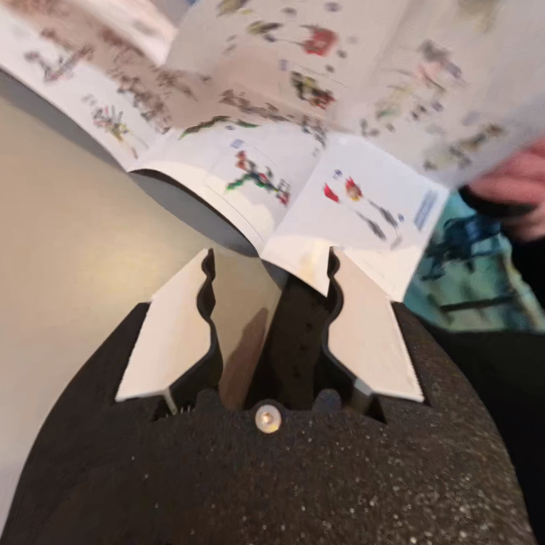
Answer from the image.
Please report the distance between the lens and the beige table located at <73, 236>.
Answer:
Somewhere near 5.5 inches.
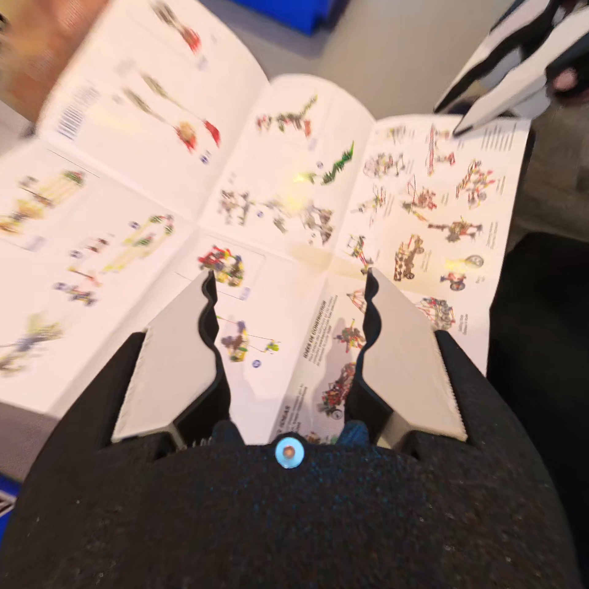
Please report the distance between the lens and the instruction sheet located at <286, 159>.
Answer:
Somewhere near 10.7 inches.
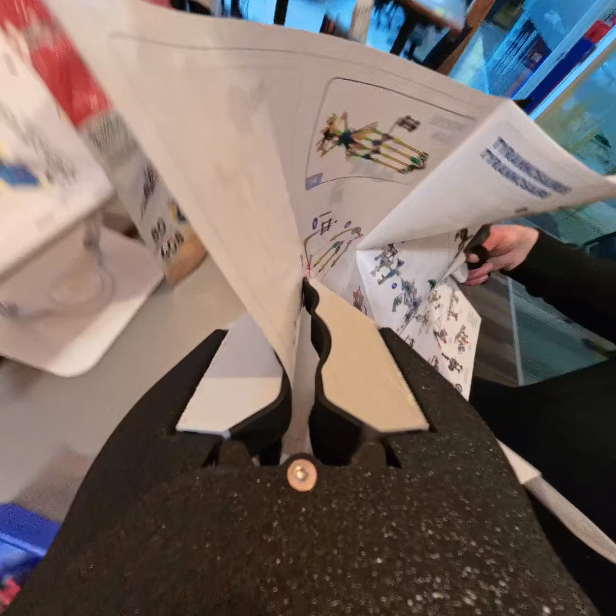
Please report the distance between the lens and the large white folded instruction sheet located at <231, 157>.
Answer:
Somewhere near 3.0 inches.
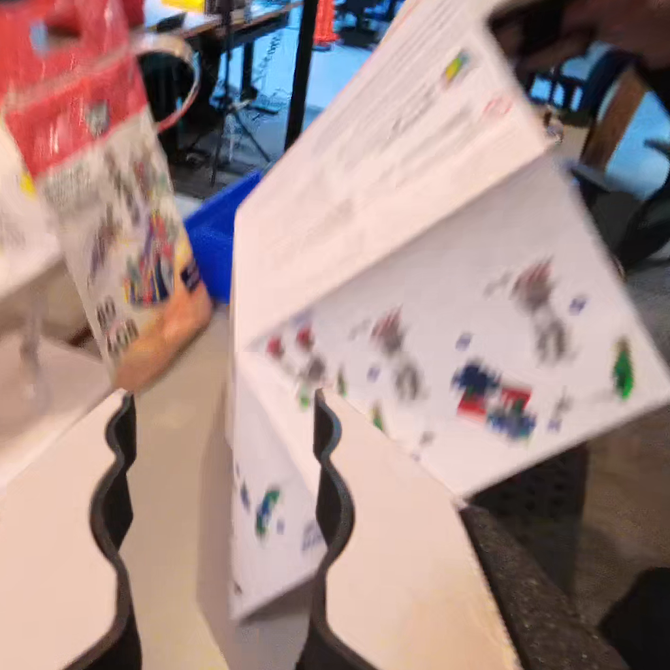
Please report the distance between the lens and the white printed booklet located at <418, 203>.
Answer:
Somewhere near 12.1 inches.
